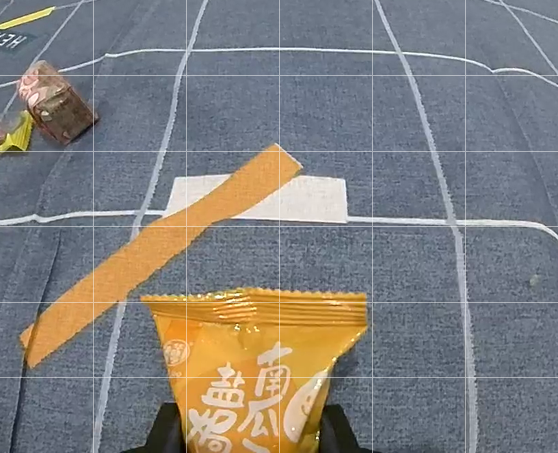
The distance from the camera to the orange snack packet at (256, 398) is 4.0 in.
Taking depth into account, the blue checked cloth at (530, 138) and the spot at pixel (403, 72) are 3.0 in apart.
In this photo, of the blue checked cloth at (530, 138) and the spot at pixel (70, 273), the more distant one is the blue checked cloth at (530, 138).
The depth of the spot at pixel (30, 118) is 8.4 in.
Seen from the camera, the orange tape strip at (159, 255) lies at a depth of 6.2 in.
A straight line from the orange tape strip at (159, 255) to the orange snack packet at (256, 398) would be 3.0 in long.
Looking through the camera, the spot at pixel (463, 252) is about 6.0 in away.
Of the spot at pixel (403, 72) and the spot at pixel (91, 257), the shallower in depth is the spot at pixel (91, 257).
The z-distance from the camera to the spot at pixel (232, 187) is 6.8 in.
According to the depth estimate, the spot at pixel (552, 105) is 8.3 in from the camera.
